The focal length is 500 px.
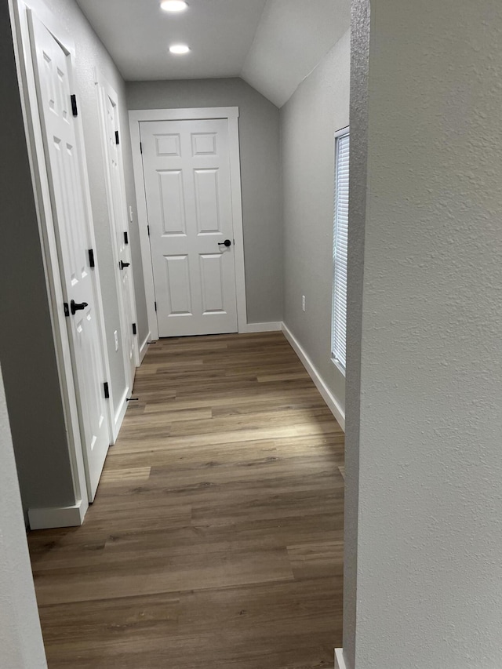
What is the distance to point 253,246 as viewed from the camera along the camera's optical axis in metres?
4.95

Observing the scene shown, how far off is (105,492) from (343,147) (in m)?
2.22

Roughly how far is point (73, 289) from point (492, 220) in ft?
5.64

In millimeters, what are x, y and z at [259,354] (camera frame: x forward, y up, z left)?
(4453, -180, -73)

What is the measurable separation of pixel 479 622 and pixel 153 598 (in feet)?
3.55

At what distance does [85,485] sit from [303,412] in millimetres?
1470

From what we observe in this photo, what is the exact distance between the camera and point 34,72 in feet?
6.06

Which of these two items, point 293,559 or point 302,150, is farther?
point 302,150

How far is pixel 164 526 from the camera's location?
2.19m

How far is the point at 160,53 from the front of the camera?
144 inches

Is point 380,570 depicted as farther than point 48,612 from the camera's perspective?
No

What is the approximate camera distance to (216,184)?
4.77 meters

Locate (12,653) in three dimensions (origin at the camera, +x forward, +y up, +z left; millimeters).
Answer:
(1012, -641, 480)

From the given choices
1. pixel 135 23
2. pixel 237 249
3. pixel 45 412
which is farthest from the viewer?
pixel 237 249

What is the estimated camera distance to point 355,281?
3.57ft

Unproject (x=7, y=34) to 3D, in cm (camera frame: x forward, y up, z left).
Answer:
(169, 101, 82)

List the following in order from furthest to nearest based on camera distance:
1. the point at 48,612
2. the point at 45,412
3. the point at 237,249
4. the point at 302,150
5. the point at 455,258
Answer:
the point at 237,249 > the point at 302,150 > the point at 45,412 > the point at 48,612 > the point at 455,258

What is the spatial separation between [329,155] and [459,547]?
2.40 meters

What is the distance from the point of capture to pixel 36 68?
184 cm

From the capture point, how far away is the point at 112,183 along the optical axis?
346 cm

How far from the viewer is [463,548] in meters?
1.22

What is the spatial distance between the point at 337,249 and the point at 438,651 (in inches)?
85.9

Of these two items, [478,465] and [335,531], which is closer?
[478,465]
